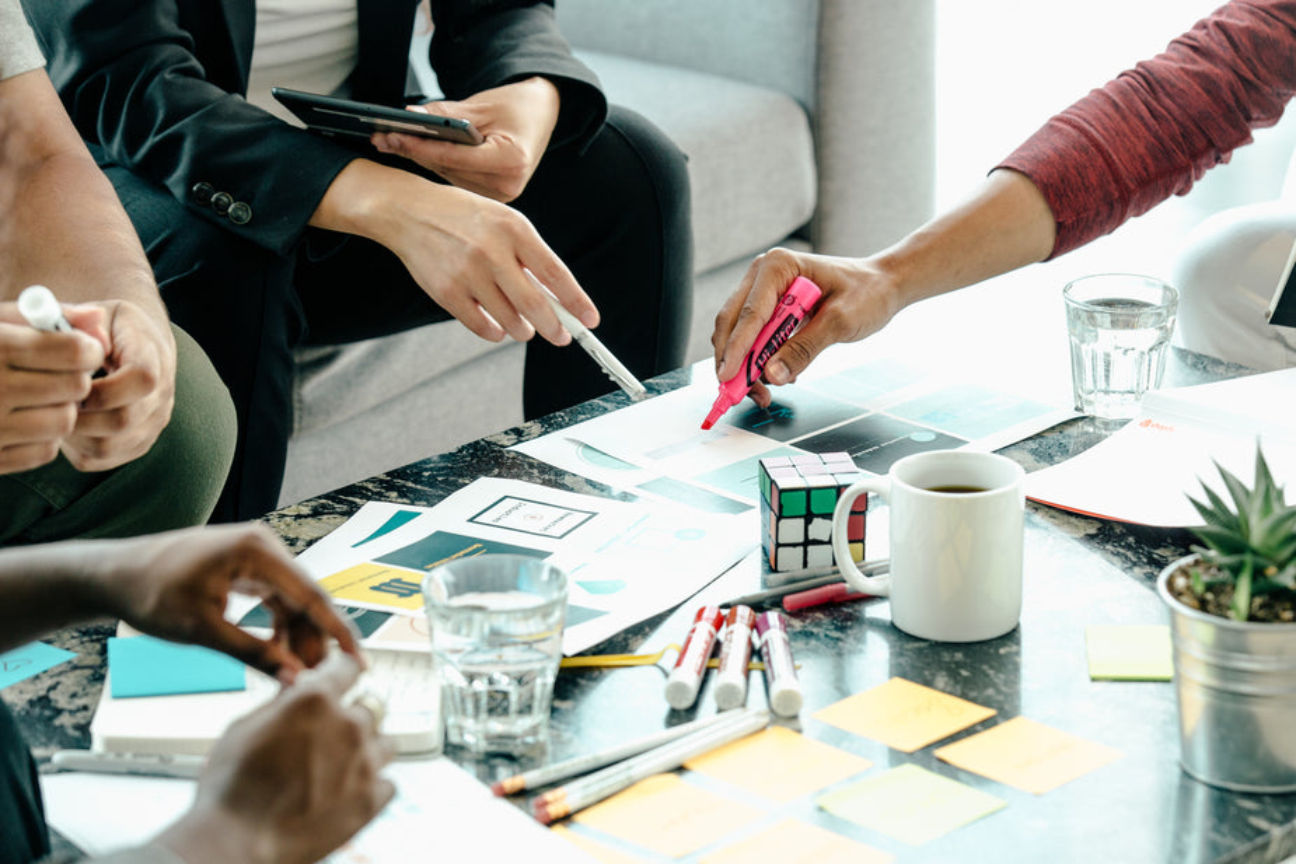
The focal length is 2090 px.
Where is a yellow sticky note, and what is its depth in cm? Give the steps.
Location: (911, 804)
Edges: (817, 801), (1005, 805)
Apparent span = √((1005 - 817)² + (805 - 801)²) = 188 px
Physical span ≈ 9.8 cm
Depth = focal length · physical span / apparent span = 2090 · 9.8 / 188 = 108.9 cm
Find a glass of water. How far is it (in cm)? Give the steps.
Location: (496, 649)
Edges: (495, 555), (499, 752)
Apparent span = √((499 - 495)² + (752 - 555)²) = 197 px
Physical span ≈ 10.8 cm
Depth = focal length · physical span / apparent span = 2090 · 10.8 / 197 = 114.6 cm
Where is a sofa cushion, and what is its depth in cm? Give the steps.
Location: (723, 151)
Edges: (589, 51), (793, 230)
Apparent span = √((793 - 589)² + (230 - 51)²) = 271 px
Physical span ≈ 33.8 cm
Depth = focal length · physical span / apparent span = 2090 · 33.8 / 271 = 260.7 cm
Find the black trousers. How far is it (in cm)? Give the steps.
Location: (331, 279)
Edges: (180, 325), (688, 241)
Apparent span = √((688 - 180)² + (325 - 241)²) = 515 px
Physical span ≈ 47.3 cm
Depth = focal length · physical span / apparent span = 2090 · 47.3 / 515 = 192.0 cm
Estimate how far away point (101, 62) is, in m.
1.750
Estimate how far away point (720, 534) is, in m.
1.364
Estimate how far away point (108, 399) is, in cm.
130.2
